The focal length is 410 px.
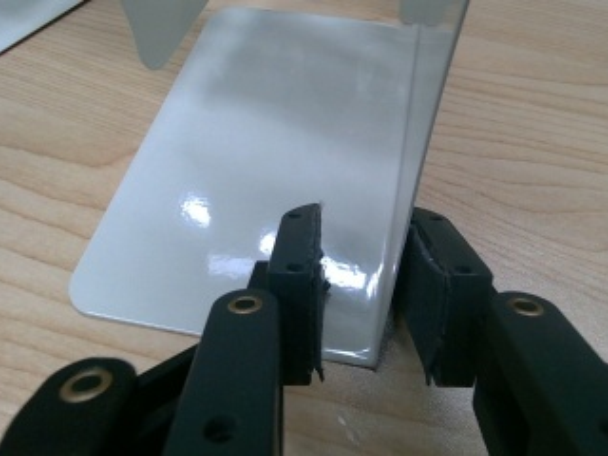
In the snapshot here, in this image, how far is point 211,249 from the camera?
0.393 feet

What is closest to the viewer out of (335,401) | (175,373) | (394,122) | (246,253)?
(175,373)

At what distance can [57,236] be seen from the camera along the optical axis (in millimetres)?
127

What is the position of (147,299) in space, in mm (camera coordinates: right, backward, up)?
(-42, -114, -19)

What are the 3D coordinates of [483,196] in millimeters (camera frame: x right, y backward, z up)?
(55, -122, 10)

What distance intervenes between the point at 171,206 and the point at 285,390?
65 mm

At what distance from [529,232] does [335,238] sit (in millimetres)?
56

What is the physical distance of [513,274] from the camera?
0.109 m

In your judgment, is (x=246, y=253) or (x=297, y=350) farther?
(x=246, y=253)

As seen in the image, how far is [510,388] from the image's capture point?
0.195 feet

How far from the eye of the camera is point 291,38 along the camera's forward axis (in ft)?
0.538

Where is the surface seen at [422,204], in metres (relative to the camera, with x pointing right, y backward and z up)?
(0.036, -0.123, 0.007)

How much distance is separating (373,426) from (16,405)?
0.280ft

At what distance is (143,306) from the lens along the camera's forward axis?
113mm

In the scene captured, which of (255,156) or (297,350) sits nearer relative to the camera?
(297,350)

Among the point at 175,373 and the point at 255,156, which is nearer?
the point at 175,373

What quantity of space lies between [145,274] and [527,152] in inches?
4.83

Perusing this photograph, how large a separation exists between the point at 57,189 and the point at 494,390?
0.136m

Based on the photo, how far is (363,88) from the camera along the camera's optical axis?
0.148m

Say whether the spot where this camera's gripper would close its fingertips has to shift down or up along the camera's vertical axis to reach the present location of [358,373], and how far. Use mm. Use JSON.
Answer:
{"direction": "down", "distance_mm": 29}

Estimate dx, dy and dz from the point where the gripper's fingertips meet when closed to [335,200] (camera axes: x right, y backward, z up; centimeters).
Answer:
(-0.6, -1.3, 1.5)

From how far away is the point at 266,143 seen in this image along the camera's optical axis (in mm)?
138

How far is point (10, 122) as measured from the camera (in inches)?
6.05

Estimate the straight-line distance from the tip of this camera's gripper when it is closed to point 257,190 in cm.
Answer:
3.9

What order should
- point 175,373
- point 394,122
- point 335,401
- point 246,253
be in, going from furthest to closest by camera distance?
point 394,122
point 246,253
point 335,401
point 175,373

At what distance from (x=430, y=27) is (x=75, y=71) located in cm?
14.2

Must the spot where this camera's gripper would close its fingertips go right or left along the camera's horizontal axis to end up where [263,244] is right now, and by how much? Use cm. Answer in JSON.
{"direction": "left", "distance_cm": 2.7}
